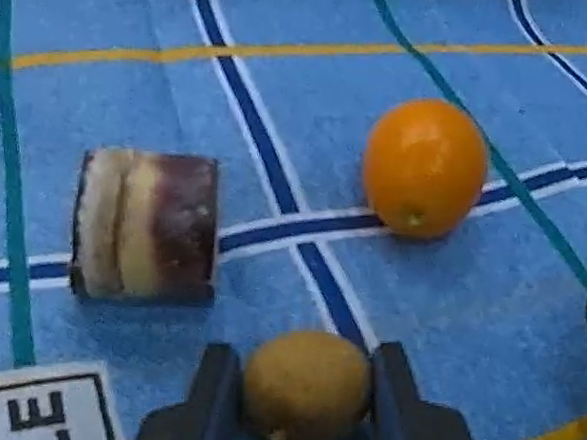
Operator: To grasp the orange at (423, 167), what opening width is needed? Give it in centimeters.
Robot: I'd estimate 3.5 cm.
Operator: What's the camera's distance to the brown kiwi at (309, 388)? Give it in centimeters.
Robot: 10.8 cm or so.
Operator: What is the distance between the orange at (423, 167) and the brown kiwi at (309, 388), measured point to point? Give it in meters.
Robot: 0.069 m
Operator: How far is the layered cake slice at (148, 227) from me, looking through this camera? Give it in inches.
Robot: About 4.7 in.
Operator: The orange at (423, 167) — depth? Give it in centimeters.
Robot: 15.0 cm from the camera.
